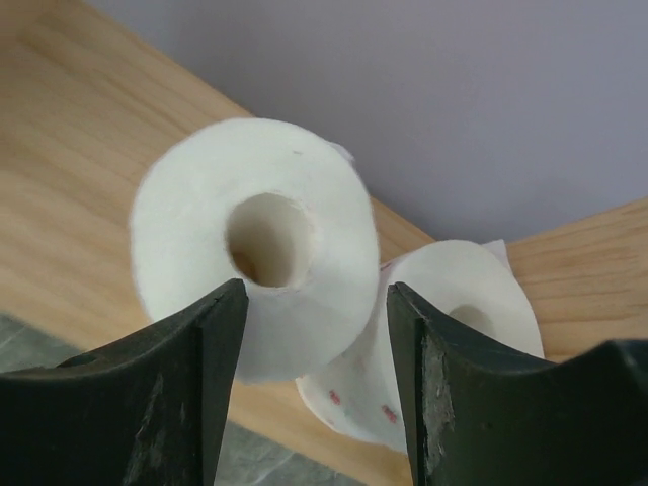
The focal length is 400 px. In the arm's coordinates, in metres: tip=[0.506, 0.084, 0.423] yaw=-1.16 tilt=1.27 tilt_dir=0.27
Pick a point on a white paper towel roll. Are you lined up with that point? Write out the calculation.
White paper towel roll: at (351, 395)
Where the gripper would land if it went straight down: (304, 295)
Error right in the image ≈ 0.042 m
Error up in the image ≈ -0.040 m
Image right, in the arm's axes = (cos(yaw), sin(yaw)) = (cos(-1.16), sin(-1.16)) = (0.399, -0.917)
Image up, in the arm's axes = (-sin(yaw), cos(yaw)) = (0.917, 0.399)
Move = error right × image right + error up × image up = 0.042 × (0.399, -0.917) + (-0.040) × (0.917, 0.399) = (-0.020, -0.054) m
New position = tip + move = (0.506, 0.084) + (-0.020, -0.054) = (0.486, 0.030) m
Distance to move = √((-0.020)² + (-0.054)²) = 0.058 m
Lined up (within 0.02 m)? 0.058 ≥ 0.02, so no
